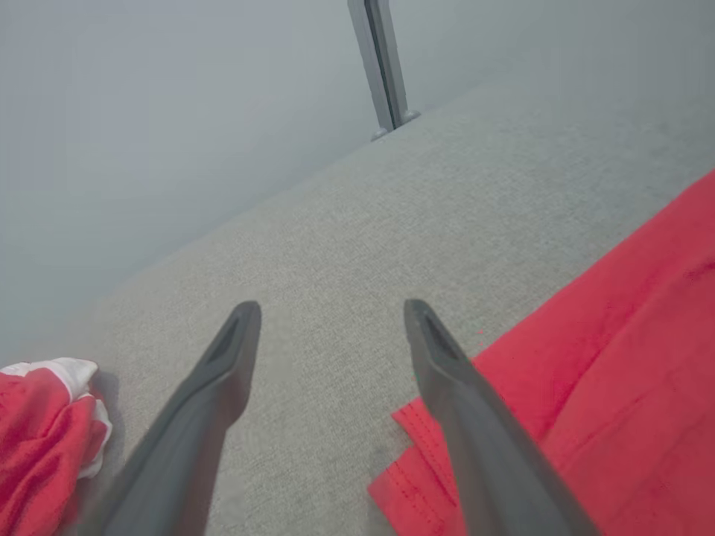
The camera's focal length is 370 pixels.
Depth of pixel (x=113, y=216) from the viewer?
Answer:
~57 centimeters
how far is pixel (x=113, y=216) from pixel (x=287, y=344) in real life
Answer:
~50 centimeters
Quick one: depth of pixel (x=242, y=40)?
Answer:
~53 centimeters
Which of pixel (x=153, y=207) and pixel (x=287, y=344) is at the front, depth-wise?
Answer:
Pixel (x=287, y=344)
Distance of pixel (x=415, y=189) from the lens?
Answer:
~31 centimeters
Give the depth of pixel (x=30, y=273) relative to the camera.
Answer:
~56 centimeters
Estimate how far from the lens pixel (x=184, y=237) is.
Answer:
~65 centimeters
